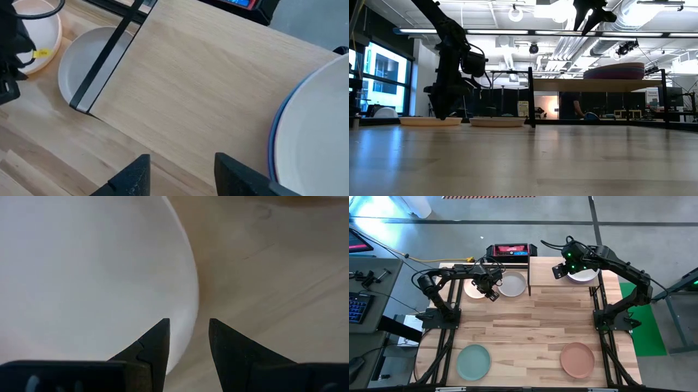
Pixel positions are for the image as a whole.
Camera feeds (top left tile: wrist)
how far from the white plate at [334, 138] are the gripper tips right now
[cm] Format: JSON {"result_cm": 18.9}
